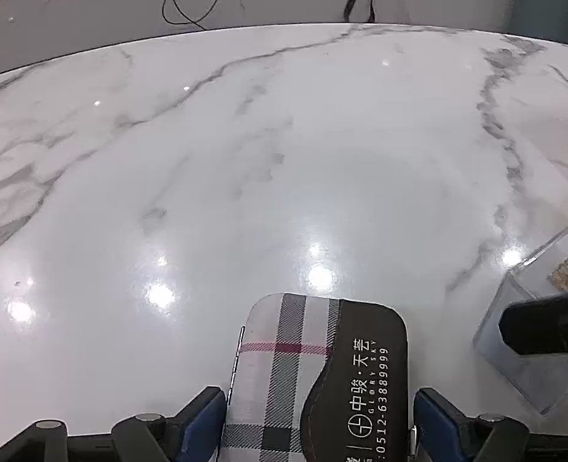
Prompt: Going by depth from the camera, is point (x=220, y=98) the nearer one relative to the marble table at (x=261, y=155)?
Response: no

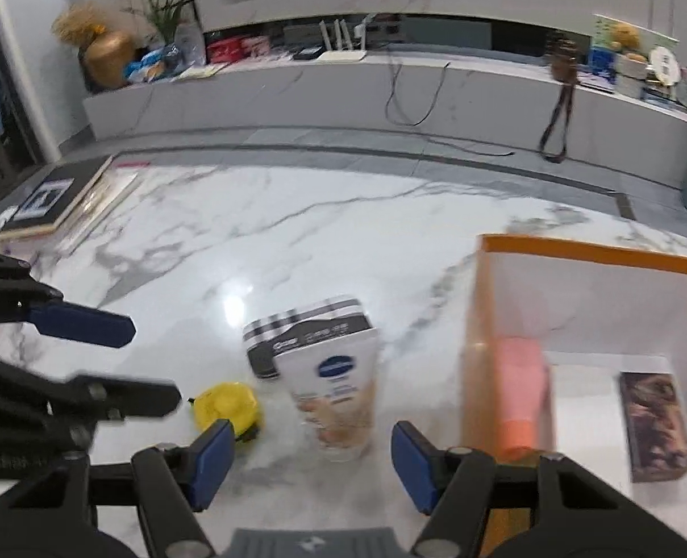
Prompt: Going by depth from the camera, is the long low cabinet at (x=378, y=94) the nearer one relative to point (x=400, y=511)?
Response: no

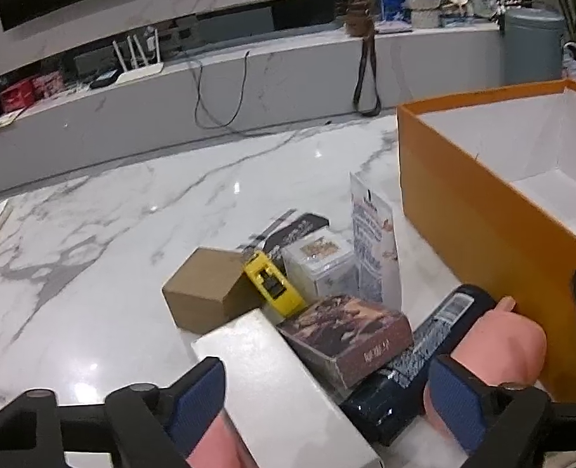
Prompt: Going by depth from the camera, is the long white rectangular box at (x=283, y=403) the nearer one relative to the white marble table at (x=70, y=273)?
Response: yes

